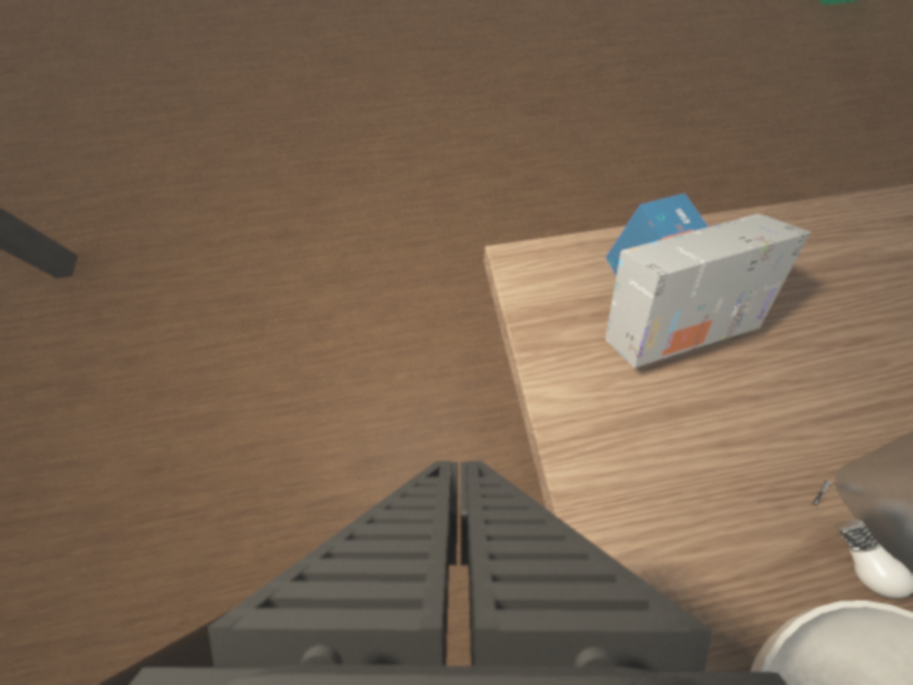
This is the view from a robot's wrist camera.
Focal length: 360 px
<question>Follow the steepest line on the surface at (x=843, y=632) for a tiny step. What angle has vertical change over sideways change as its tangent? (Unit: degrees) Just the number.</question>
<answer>42</answer>
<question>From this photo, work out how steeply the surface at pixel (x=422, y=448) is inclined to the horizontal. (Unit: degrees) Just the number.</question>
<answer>0</answer>
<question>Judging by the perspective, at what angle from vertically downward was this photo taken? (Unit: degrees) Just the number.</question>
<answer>22</answer>
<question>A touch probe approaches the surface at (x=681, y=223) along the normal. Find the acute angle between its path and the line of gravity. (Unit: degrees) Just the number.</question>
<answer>0</answer>
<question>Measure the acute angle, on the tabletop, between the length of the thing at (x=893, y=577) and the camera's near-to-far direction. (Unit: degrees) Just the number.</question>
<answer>22</answer>
